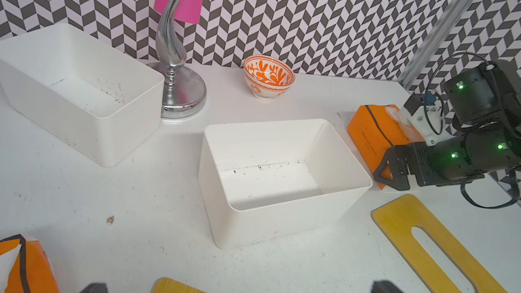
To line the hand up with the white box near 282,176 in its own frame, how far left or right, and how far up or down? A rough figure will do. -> 96 mm right / 183 mm down.
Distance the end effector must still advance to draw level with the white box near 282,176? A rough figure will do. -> 327 mm.
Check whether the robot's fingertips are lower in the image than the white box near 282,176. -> Yes.
